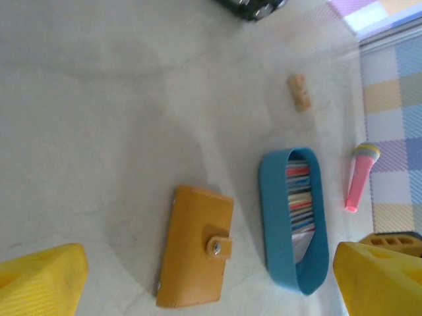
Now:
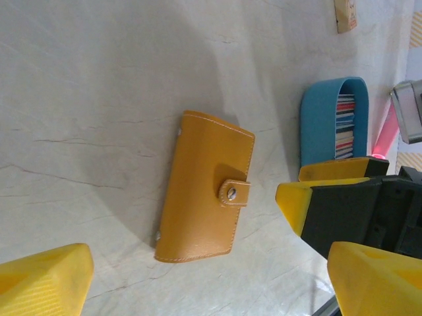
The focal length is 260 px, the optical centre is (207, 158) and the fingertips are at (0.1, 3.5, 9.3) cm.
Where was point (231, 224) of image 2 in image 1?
[218, 274]
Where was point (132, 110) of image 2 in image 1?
[140, 187]
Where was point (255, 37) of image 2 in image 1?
[229, 124]
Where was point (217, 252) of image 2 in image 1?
[208, 299]
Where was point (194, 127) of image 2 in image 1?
[185, 197]
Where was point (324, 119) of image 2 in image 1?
[277, 183]
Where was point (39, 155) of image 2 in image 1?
[75, 224]
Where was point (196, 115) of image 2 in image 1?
[187, 188]
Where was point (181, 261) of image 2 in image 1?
[178, 307]
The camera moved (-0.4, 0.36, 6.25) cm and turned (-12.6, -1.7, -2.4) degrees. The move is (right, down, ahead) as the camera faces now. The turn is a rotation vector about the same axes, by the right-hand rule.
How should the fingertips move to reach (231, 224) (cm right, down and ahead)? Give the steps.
Same point in image 1: (218, 274)
Lens distortion: small, but there's too little parallax to triangulate reliably
Depth ≈ 21.1 cm
Right of the camera = (x - centre x) · depth / focal length = (231 - 207) · 21.1 / 260 = 1.9 cm
Down from the camera = (y - centre y) · depth / focal length = (224 - 158) · 21.1 / 260 = 5.4 cm
From the fingertips = (right, down, depth) - fingertips = (1.9, 5.4, 21.1) - (0.1, 3.5, 9.3) = (1.8, 1.9, 11.8) cm
Is that point where the fingertips would close? no
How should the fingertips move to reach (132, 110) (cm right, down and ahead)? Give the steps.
Same point in image 1: (140, 187)
Lens distortion: small
Corrected for the turn = (140, 187) rotated by (12.6, 1.7, 2.4) degrees = (148, 127)
Shift in y = 127 - 110 = 17 px
Pixels from centre = 127 - 158 = -31 px
Depth = (focal length · move down - pixels from centre · move ahead) / shift = (260 · 0.36 - (-31) · 6.25) / 17 = (93.6 - (-193.75)) / 17 = 287.35 / 17 = 16.9 cm
Right of the camera = (x - centre x) · depth / focal length = (132 - 207) · 16.9 / 260 = -4.9 cm
Down from the camera = (y - centre y) · depth / focal length = (110 - 158) · 16.9 / 260 = -3.1 cm
From the fingertips = (right, down, depth) - fingertips = (-4.9, -3.1, 16.9) - (0.1, 3.5, 9.3) = (-5.0, -6.6, 7.6) cm
Is that point where the fingertips would close? no
